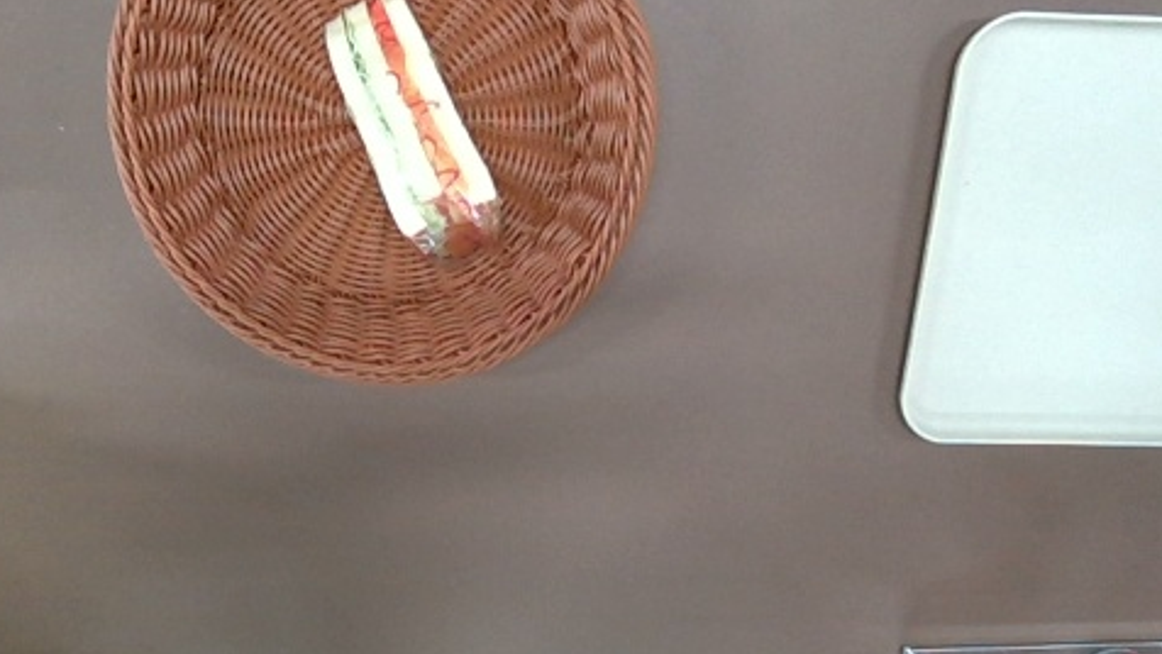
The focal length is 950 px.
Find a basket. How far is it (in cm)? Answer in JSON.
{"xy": [220, 169], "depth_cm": 55.5}
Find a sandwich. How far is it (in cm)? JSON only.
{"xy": [416, 123], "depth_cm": 47.2}
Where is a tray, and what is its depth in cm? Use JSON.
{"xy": [1109, 237], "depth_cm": 58.9}
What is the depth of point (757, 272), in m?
0.594
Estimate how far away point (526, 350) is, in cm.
54.7
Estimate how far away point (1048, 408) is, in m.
0.627
